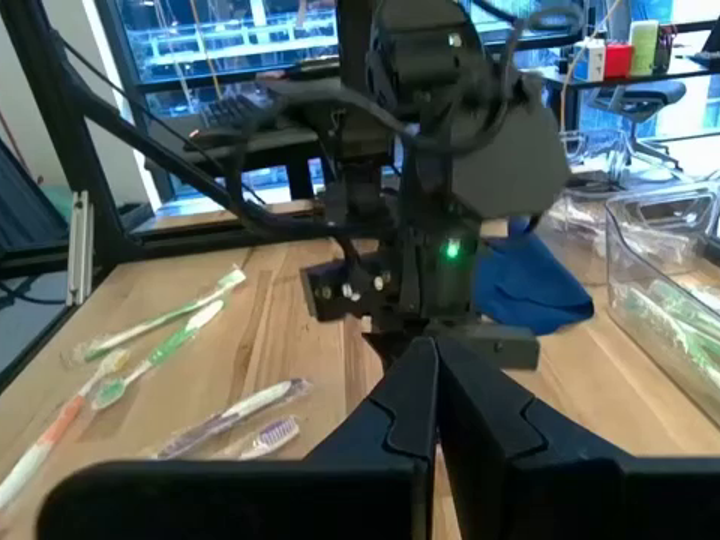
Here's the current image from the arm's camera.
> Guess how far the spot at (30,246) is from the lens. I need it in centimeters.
75.4 cm.
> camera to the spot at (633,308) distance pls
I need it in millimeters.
423 mm.
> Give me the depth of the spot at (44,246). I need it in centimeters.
74.1 cm.
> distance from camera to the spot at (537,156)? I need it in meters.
0.232 m.
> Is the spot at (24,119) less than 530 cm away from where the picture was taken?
Yes.
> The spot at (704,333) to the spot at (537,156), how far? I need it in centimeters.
26.8 cm.
